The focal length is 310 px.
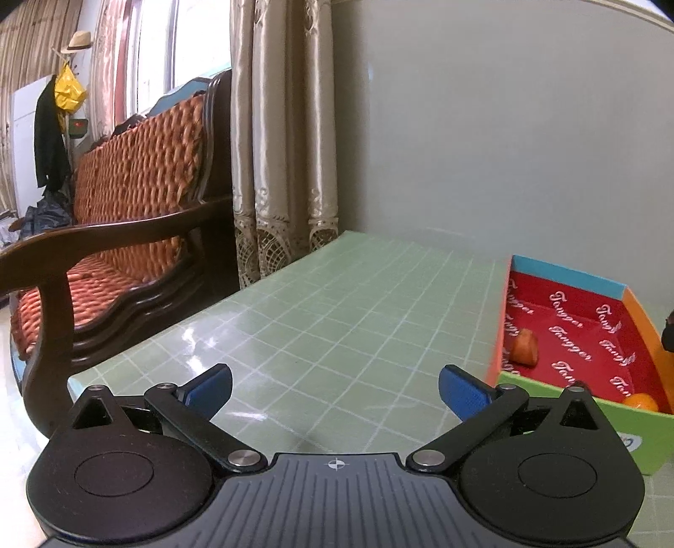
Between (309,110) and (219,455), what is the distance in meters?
0.599

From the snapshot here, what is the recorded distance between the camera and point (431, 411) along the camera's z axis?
7.87 inches

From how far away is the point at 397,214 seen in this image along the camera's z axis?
596 millimetres

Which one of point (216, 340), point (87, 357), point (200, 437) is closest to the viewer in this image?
point (200, 437)

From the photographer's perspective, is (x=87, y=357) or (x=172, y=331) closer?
(x=172, y=331)

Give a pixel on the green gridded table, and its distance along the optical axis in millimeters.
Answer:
(337,304), 340 millimeters

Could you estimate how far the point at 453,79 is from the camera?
1.421 ft

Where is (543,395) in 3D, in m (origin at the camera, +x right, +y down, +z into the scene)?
(0.112, 0.057, 0.137)

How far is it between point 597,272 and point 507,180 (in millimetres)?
231

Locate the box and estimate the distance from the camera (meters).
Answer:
[569, 278], 0.296 meters

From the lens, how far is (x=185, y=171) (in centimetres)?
62.8

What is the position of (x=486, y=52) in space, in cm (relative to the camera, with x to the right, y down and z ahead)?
(25.5, -40.9, 37.9)

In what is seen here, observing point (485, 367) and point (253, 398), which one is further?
point (485, 367)

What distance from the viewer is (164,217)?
19.94 inches

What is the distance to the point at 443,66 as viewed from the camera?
432 mm

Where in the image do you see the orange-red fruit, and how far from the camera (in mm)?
(525, 346), 221 mm

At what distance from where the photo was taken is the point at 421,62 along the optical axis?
1.469 ft

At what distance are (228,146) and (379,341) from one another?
0.575m

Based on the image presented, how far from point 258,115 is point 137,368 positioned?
0.464m

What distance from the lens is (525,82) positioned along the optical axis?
36.8 centimetres
